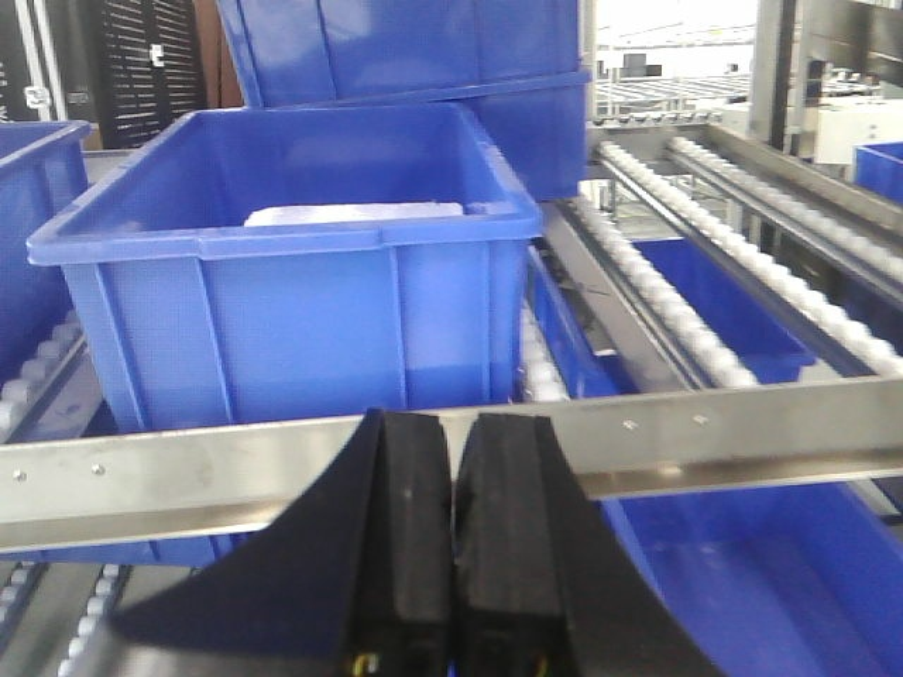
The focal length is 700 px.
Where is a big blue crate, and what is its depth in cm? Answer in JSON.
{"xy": [217, 320], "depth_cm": 50.9}
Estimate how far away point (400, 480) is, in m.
0.101
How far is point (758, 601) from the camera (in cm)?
112.6
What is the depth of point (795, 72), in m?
1.357
